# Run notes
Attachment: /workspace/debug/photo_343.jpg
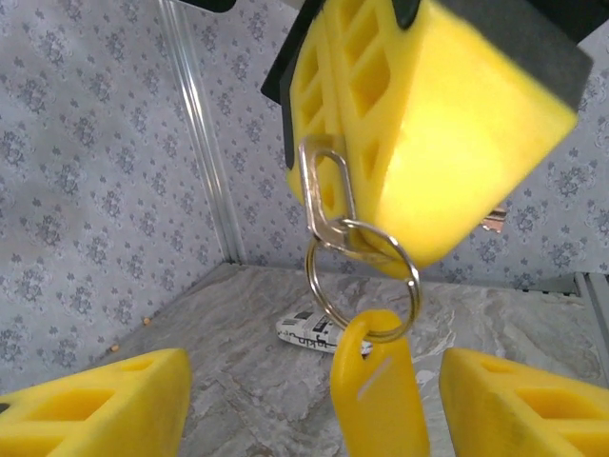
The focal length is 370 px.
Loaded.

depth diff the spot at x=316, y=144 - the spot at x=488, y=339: -0.46 meters
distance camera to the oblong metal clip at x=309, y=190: 0.07 meters
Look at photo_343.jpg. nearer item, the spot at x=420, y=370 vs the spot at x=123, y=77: the spot at x=420, y=370
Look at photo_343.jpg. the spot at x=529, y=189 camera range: 0.62 meters
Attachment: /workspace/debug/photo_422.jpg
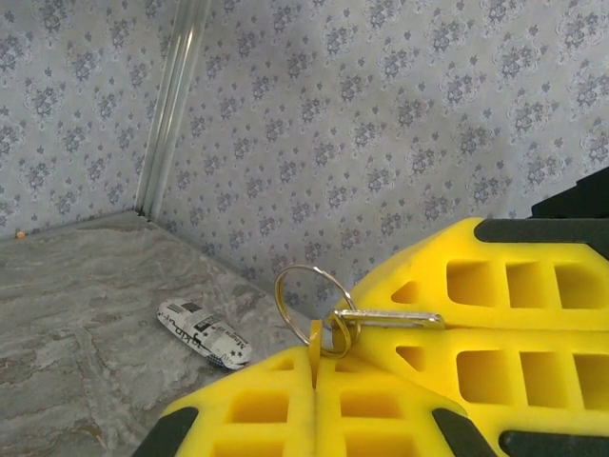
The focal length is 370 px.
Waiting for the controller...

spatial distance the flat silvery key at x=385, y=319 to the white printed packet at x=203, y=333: 0.51 meters
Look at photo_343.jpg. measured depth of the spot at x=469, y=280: 0.73 meters
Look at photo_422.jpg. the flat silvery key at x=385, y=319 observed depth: 0.08 meters
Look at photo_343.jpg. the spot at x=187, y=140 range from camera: 0.84 meters
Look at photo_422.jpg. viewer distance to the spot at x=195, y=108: 0.81 meters
